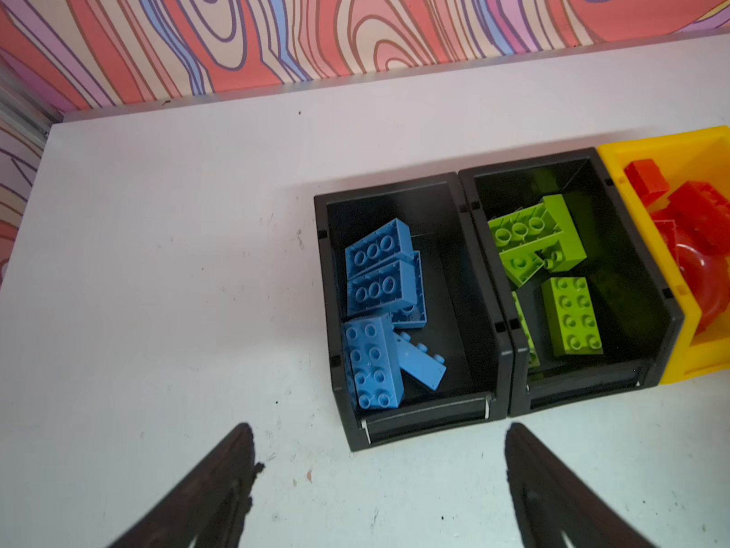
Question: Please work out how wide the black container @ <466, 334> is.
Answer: 11.8 cm

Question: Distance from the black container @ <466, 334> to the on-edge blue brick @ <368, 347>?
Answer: 8.9 cm

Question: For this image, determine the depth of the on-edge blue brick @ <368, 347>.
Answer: 23.3 cm

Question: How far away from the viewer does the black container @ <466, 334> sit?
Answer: 26.5 cm

